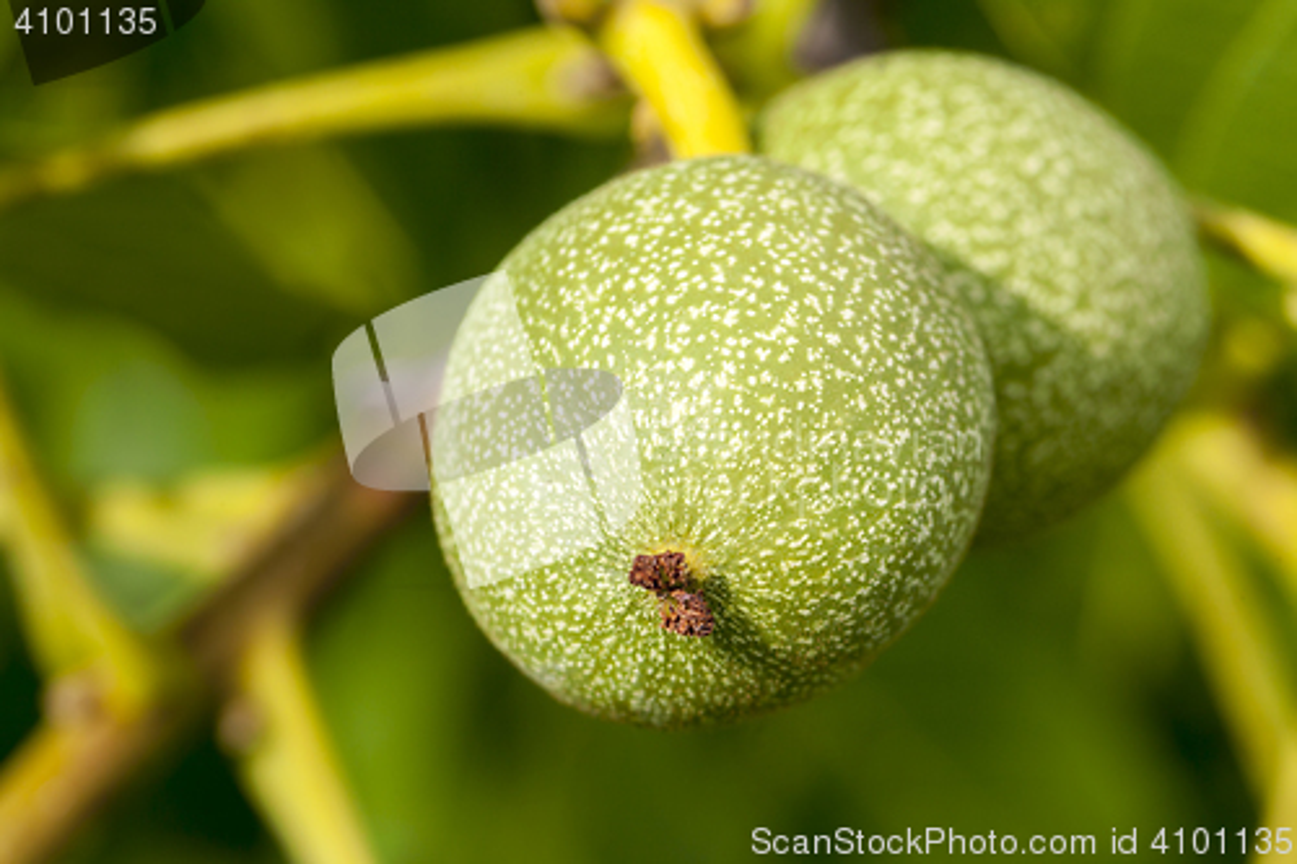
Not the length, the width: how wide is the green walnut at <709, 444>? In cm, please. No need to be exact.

around 4 centimeters

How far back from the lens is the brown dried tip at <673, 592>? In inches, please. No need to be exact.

around 6 inches

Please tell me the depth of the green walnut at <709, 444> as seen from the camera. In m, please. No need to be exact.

around 0.14 meters

